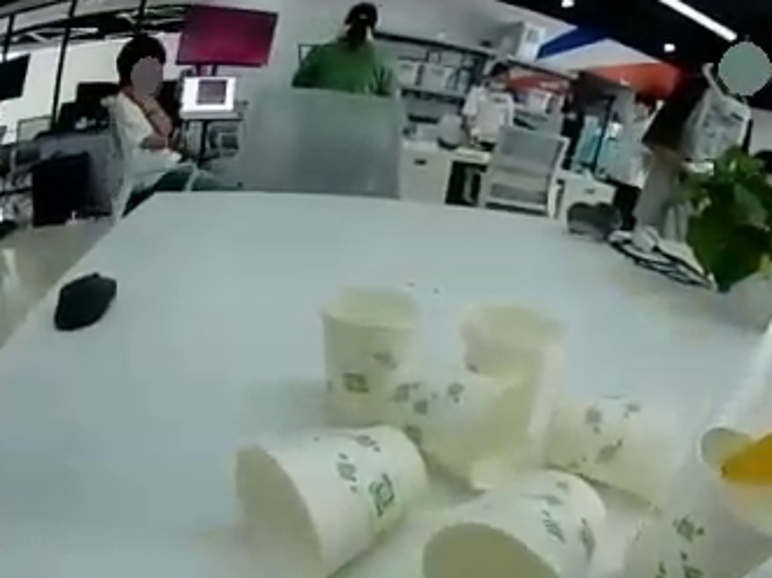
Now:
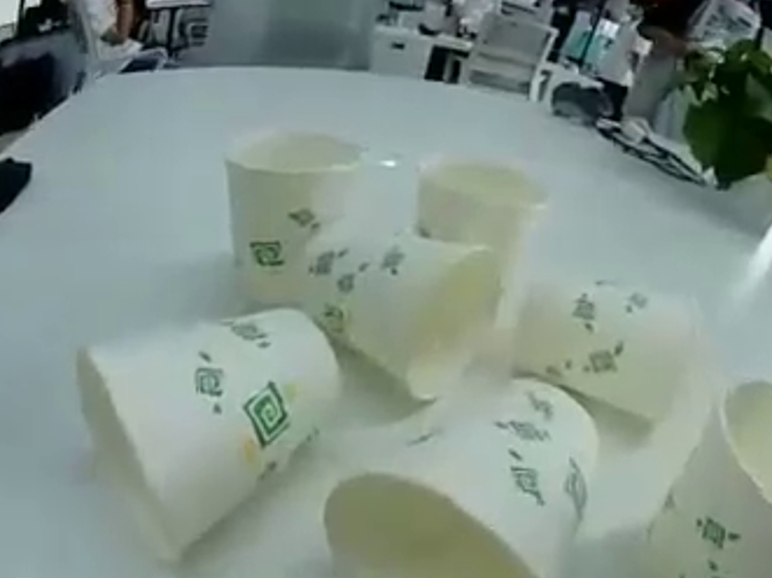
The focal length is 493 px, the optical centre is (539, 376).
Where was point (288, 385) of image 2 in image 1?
[394, 476]
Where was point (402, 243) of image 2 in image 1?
[460, 378]
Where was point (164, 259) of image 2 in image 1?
[260, 380]
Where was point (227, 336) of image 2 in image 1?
[352, 443]
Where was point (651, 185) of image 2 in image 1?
[661, 295]
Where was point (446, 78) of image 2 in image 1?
[468, 194]
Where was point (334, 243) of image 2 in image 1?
[409, 377]
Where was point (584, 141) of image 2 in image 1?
[598, 257]
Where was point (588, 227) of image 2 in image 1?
[602, 344]
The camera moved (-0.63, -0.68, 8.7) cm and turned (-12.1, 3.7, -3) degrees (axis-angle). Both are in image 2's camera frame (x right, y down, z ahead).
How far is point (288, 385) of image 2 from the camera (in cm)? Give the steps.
Match in image 1: (394, 476)
Lens distortion: too large to triangulate
Estimated depth: about 14.2 cm
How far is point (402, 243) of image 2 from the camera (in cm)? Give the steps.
Match in image 1: (460, 378)
Lens distortion: too large to triangulate
Estimated depth: about 20.2 cm
